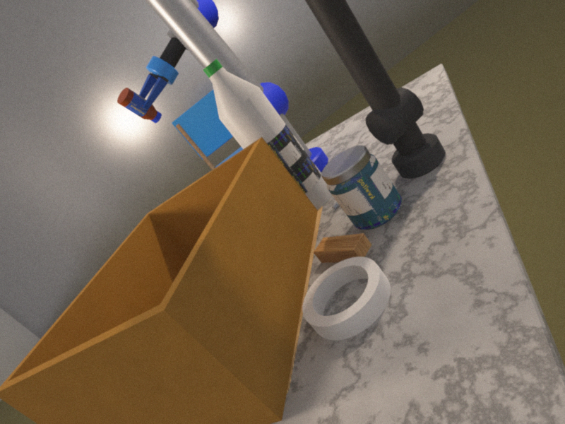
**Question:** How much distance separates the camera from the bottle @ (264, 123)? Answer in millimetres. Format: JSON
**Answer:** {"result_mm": 667}

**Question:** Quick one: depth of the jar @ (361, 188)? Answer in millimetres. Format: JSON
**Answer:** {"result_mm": 526}

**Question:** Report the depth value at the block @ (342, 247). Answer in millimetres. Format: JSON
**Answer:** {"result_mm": 530}

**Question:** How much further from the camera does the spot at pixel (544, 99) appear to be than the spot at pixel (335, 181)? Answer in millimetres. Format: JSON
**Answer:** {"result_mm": 1158}

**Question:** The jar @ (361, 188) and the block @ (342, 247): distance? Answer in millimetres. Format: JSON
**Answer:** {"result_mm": 84}

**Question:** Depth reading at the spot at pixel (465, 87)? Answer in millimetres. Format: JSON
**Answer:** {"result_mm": 2295}

